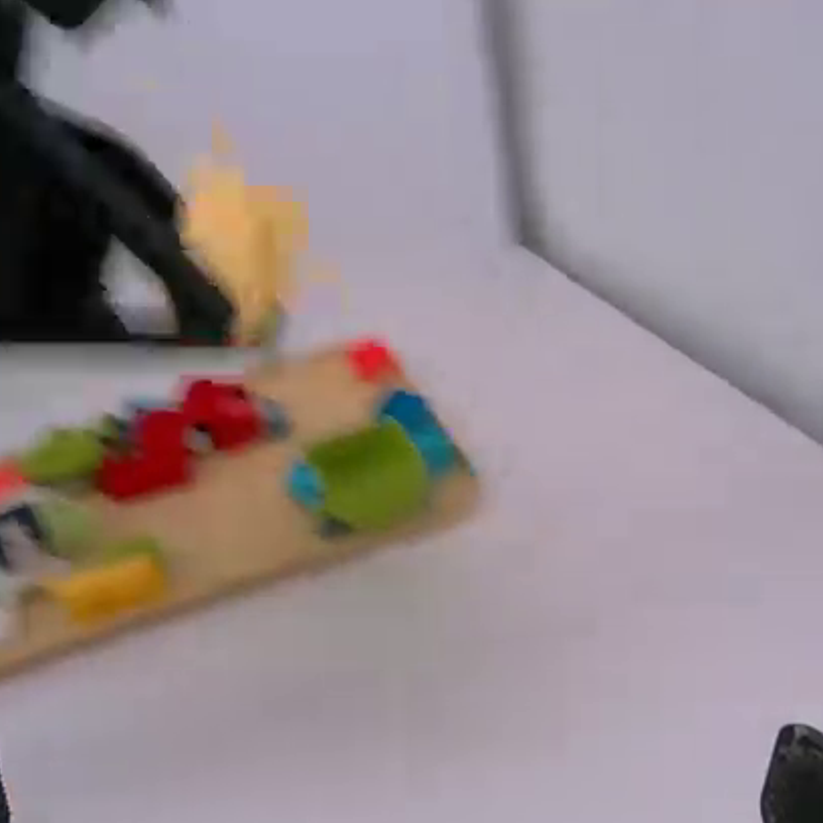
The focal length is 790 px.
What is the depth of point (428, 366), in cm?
66.1
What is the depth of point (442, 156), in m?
0.777
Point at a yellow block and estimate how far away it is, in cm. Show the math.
Pixel: (93, 596)
Edge pixels: (61, 604), (164, 575)
Apparent size = sqrt((164 - 61)^2 + (604 - 575)^2) = 107 px
Actual size ≈ 6.2 cm
Depth = focal length * actual size / apparent size = 790 * 6.2 / 107 = 45.8 cm
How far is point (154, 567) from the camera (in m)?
0.485
